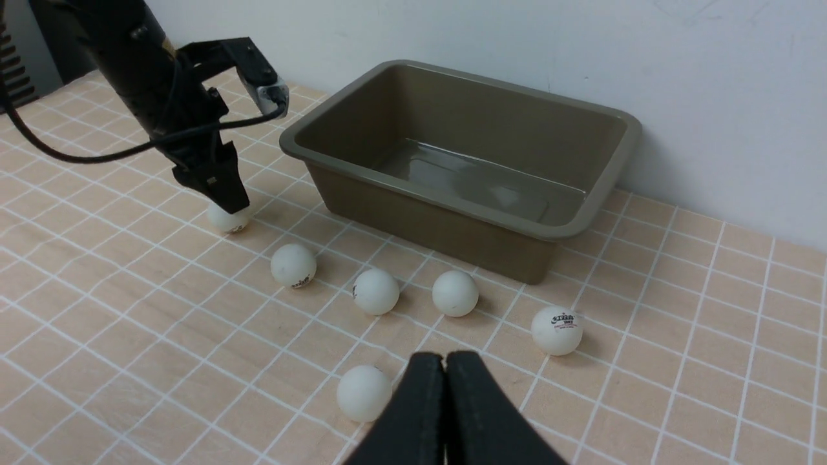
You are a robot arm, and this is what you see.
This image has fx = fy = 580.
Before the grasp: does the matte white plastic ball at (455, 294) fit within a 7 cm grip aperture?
yes
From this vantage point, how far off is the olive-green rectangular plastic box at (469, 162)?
That's 69.2 cm.
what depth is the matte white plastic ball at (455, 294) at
It's 48.7 cm away.
